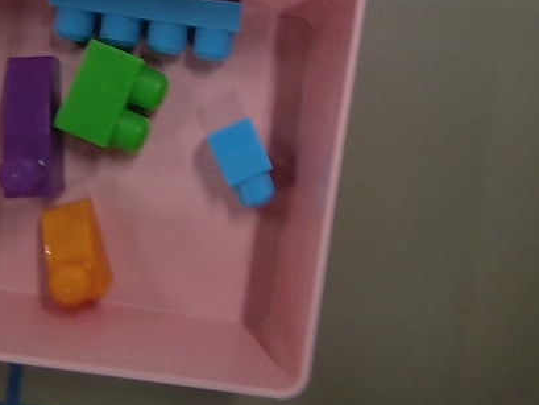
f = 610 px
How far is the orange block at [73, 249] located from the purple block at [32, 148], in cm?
7.1 centimetres
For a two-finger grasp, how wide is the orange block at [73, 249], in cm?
3.8 centimetres
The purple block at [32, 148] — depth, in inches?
15.3 inches
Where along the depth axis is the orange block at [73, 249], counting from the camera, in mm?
397 millimetres
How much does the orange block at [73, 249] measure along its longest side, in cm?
6.5 centimetres
